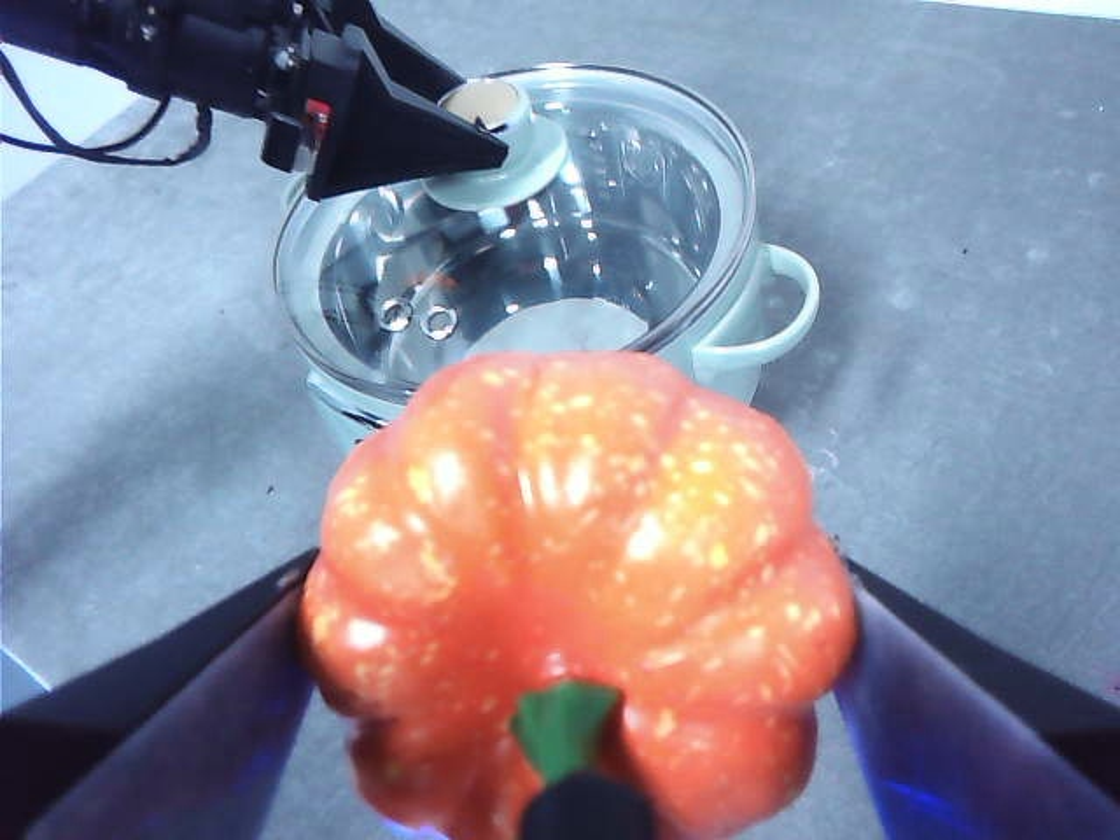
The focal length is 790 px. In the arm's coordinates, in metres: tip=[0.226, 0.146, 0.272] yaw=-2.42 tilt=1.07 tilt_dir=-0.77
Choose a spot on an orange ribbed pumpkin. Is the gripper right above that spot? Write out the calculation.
Orange ribbed pumpkin: pixel (578, 580)
Where the gripper would land: (573, 569)
Error right in the picture ~ 0.006 m
Error up in the picture ~ -0.022 m
Picture right, in the arm's axes = (cos(yaw), sin(yaw)) = (cos(-2.42), sin(-2.42)) = (-0.751, -0.661)
Picture up, in the arm's axes = (-sin(yaw), cos(yaw)) = (0.661, -0.751)
Move = error right * picture right + error up * picture up = 0.006 * (-0.751, -0.661) + (-0.022) * (0.661, -0.751) = (-0.019, 0.013) m
New position = tip + move = (0.226, 0.146) + (-0.019, 0.013) = (0.207, 0.159) m
Length of the move = sqrt((-0.019)**2 + 0.013**2) = 0.023 m
Lined up (within 0.02 m)? 0.023 >= 0.02, so no
